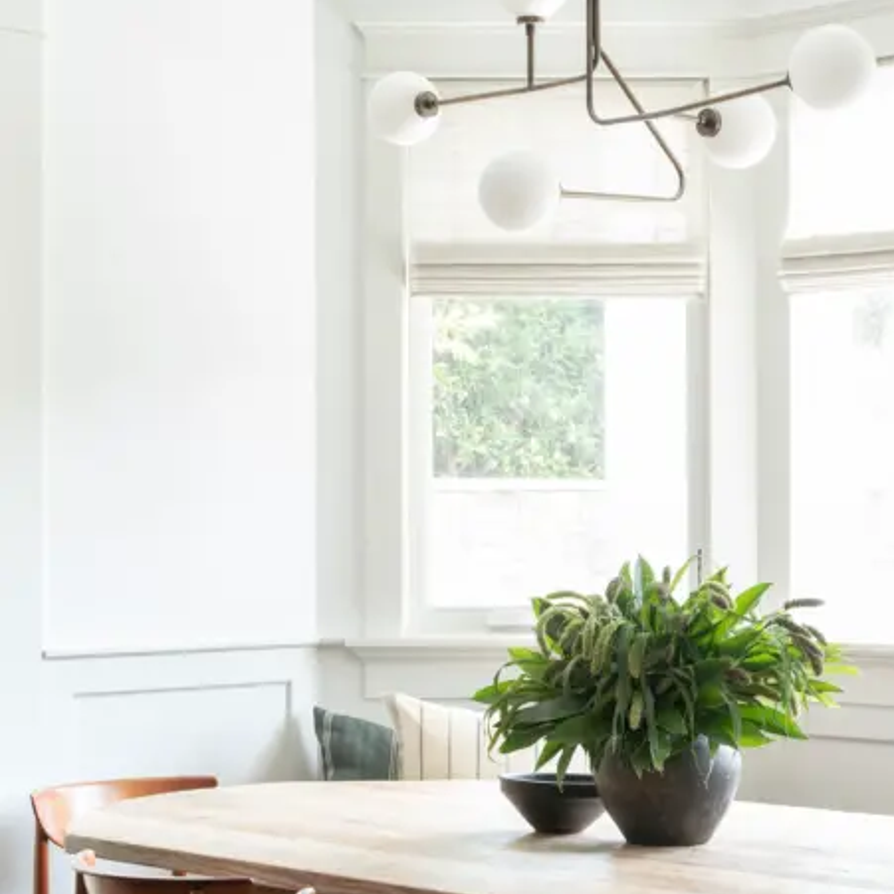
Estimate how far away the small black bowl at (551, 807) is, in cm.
374.2
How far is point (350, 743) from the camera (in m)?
5.06
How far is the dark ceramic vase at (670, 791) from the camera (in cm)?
356.2
